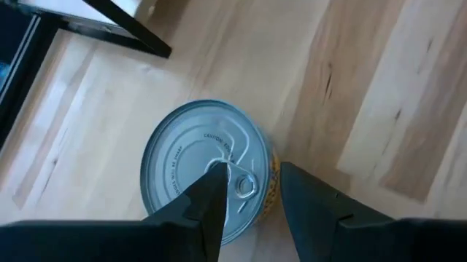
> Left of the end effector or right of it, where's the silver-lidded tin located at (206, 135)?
left
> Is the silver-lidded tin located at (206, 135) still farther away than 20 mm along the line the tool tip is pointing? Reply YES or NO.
YES
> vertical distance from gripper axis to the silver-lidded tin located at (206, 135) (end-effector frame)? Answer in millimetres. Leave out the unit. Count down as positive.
-6
